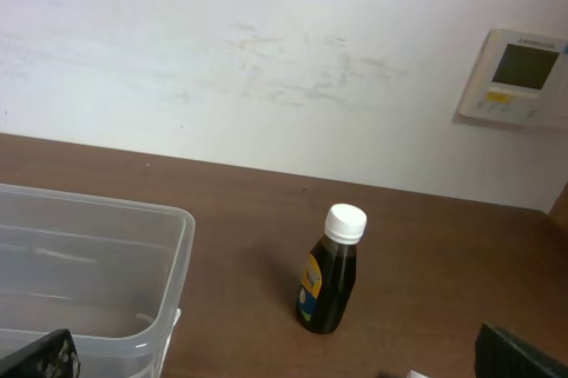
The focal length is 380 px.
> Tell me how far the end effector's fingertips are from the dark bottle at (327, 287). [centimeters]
About 22.7 centimeters.
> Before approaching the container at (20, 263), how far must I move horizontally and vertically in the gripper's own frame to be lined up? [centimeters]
Left by 19.0 centimeters and down by 8.9 centimeters.
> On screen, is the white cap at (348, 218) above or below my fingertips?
Above.
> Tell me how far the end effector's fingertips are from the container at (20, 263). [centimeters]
About 27.6 centimeters.
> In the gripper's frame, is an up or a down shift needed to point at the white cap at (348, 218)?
Down.
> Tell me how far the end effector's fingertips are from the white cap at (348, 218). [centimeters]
About 21.2 centimeters.
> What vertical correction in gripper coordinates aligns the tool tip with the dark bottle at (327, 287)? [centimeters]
Down by 11.7 centimeters.
